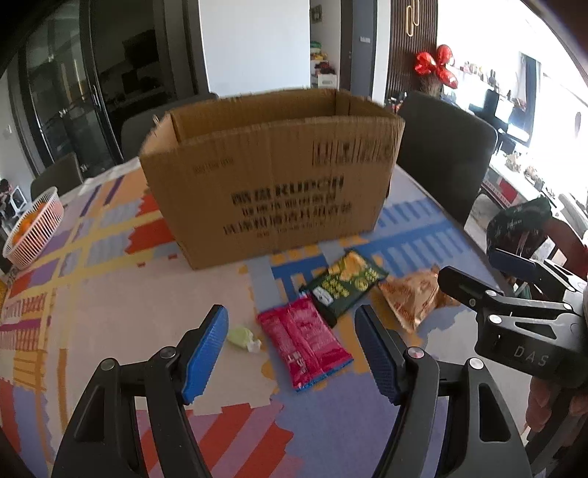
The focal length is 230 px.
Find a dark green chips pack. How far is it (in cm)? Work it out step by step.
Pixel: (352, 276)
Edges: (328, 267), (358, 299)
Size in the image = √((358 − 328)² + (299 − 267)²) = 44 px
Actual size ≈ 4.4 cm
Distance = focal length × actual size / size in the image = 230 × 4.4 / 44 = 23.0 cm
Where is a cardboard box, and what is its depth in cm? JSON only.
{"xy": [256, 175], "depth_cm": 17.1}
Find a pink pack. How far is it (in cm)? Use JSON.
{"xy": [311, 352], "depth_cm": 16.9}
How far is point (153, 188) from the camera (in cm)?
15.0
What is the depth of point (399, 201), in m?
0.317
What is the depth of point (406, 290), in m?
0.187
